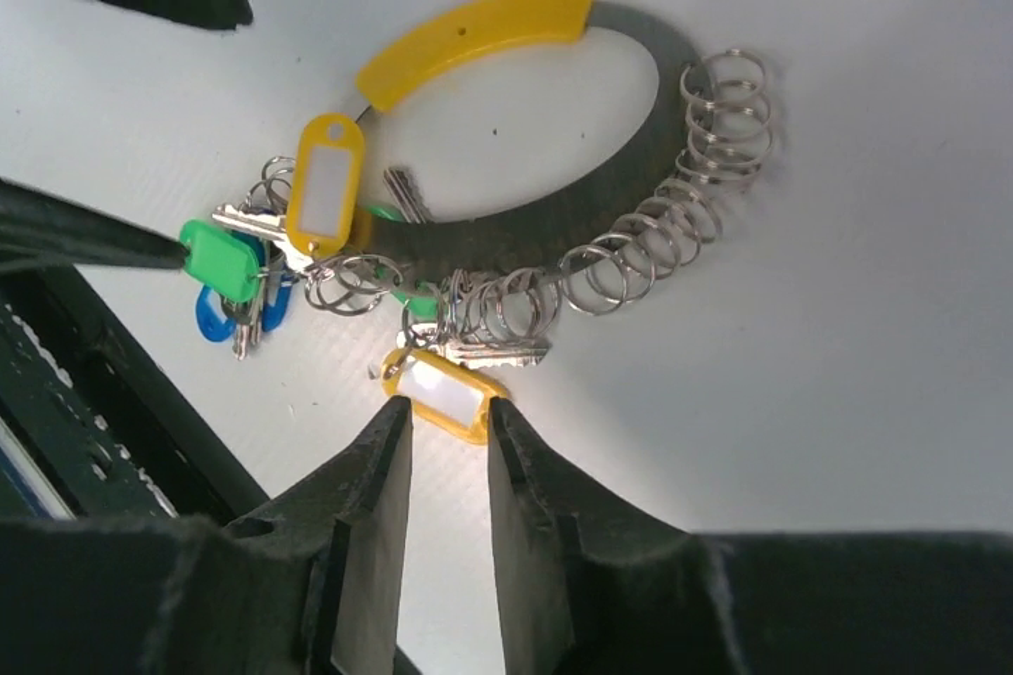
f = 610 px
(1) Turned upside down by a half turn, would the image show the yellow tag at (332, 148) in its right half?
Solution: yes
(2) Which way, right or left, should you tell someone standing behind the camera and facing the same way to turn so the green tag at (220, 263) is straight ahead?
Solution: left
